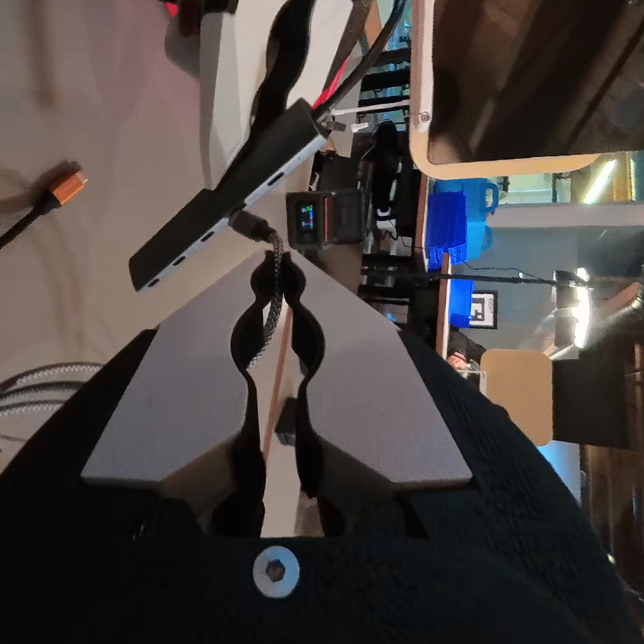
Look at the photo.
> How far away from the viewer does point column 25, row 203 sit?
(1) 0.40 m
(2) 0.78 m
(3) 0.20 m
3
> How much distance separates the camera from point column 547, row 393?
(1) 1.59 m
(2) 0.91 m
1
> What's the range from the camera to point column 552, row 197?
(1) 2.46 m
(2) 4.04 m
2
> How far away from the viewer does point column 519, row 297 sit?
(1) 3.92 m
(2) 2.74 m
1
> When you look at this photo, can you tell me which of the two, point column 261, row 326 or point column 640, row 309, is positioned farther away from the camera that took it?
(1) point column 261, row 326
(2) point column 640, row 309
2
